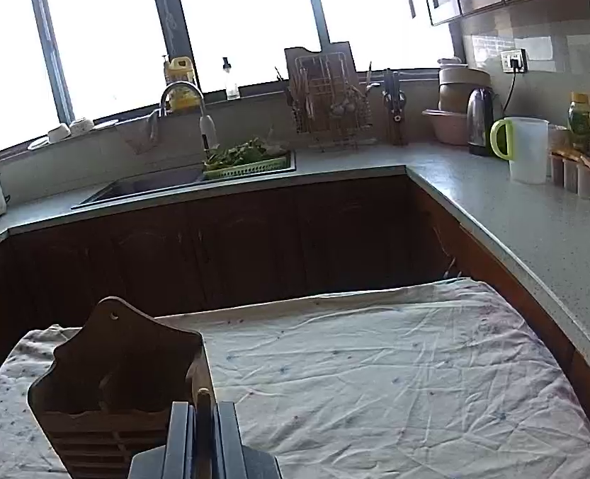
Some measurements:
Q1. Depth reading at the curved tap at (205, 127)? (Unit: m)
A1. 1.7 meters

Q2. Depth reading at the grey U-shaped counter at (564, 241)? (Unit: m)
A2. 0.7 meters

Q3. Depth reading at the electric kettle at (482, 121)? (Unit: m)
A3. 1.3 meters

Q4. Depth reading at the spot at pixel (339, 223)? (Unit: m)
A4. 1.4 meters

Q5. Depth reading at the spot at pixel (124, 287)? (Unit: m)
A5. 1.5 meters

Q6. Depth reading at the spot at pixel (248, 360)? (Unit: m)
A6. 0.5 meters

